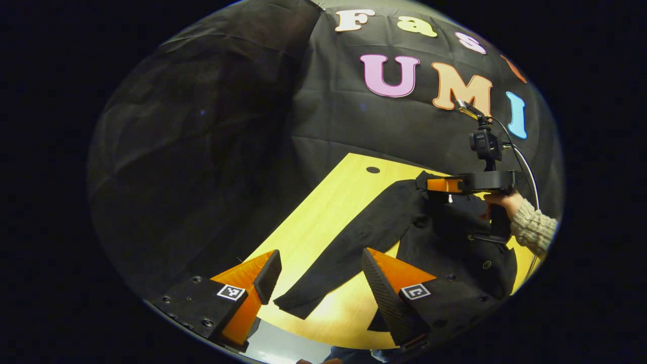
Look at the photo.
**Question:** Distance of the light yellow wooden tabletop at (x=329, y=212) from the lens (inches)? No need to be exact.
**Answer:** 14 inches

**Question:** What distance separates the point at (x=333, y=211) from the camera (inches)? No need to be exact.
**Answer:** 14 inches

**Question:** Give me the range from the camera to the point at (x=190, y=212). I need it in inches. No need to be exact.
**Answer:** 13 inches

**Question:** How much is the distance from the light yellow wooden tabletop at (x=329, y=212) to the point at (x=190, y=212) (inches)? No need to be exact.
**Answer:** 15 inches

**Question:** How far into the scene is the point at (x=421, y=121), counting from the camera (inches)? No need to be exact.
**Answer:** 25 inches

**Question:** Length of the straight line joining the point at (x=404, y=82) and the point at (x=333, y=211) (inches)? No need to be exact.
**Answer:** 30 inches

**Question:** From this vantage point, how far off is the point at (x=246, y=172) (inches)? No need to be exact.
**Answer:** 23 inches

